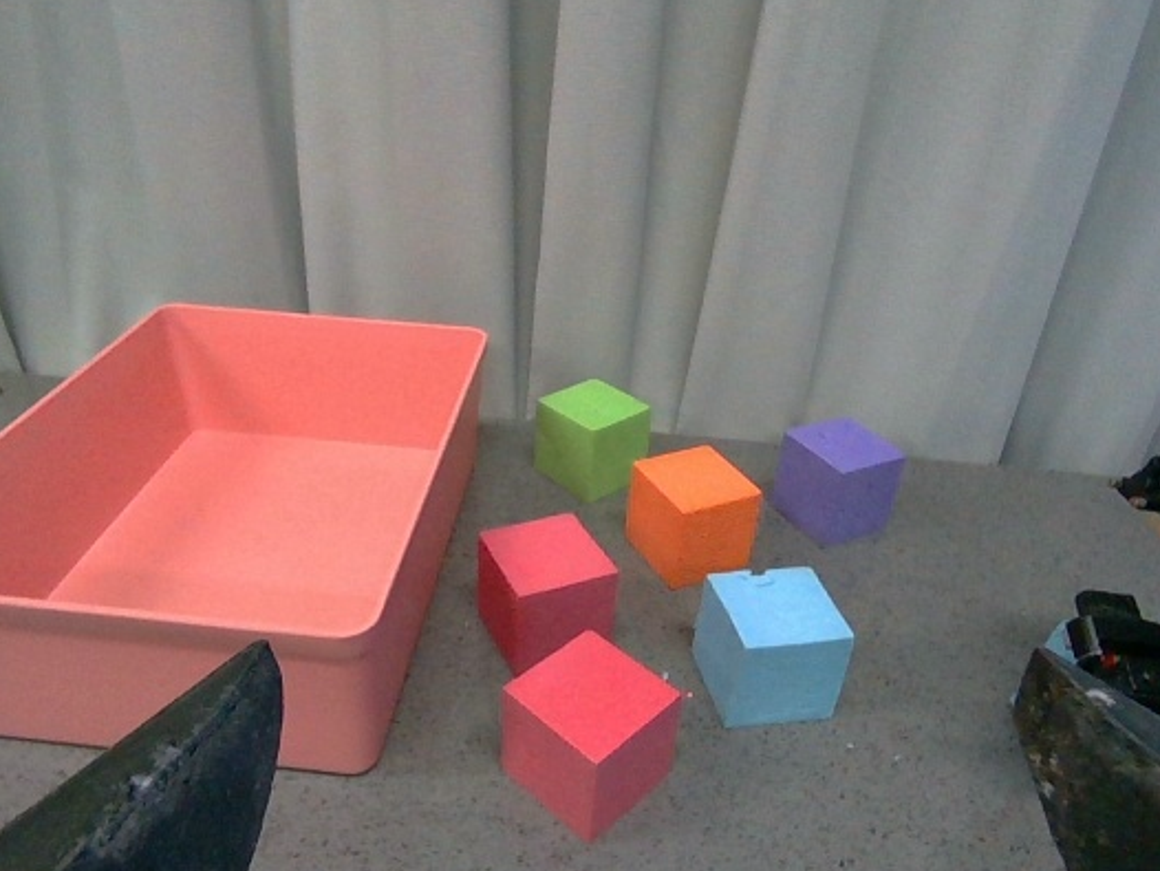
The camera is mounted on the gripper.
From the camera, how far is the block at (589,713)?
39.2 centimetres.
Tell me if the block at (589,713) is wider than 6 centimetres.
Yes.
